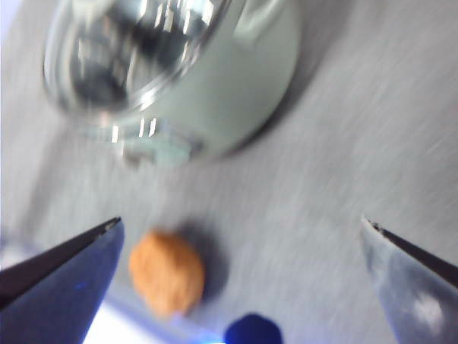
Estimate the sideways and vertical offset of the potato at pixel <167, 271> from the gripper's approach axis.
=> left 7.5 cm, then down 13.6 cm
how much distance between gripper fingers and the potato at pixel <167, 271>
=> 21.8 cm
